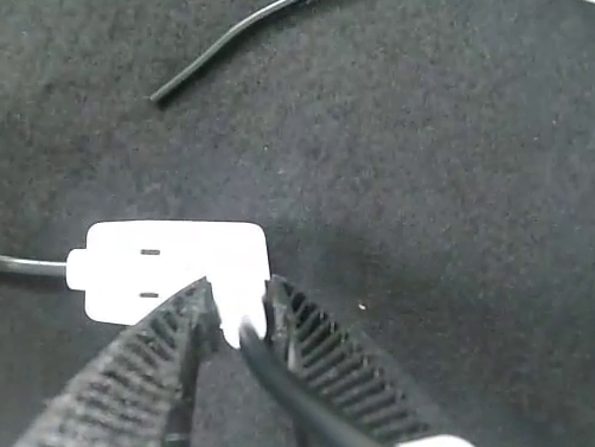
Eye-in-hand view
> Which is at less depth: the white outlet strip at x=164, y=267 or point x=213, y=161? Reply in plain English.
The white outlet strip at x=164, y=267 is nearer.
> Looking at this photo, what's the depth of point x=12, y=6, in mm? Reply in plain English.
Its depth is about 169 mm.
> How far is point x=1, y=334 from where the picture was taken, in mm? Reply in plain English.
Somewhere near 167 mm.
> How much farther from the camera is point x=153, y=193 than point x=120, y=421, in mm? Reply in plain English.
Roughly 82 mm.
> What's the depth of point x=108, y=205 in this frame, in mm? Reply in plain English.
Depth: 167 mm.
> What's the range from the camera to point x=108, y=63, in mm? Reply in plain English.
About 167 mm.
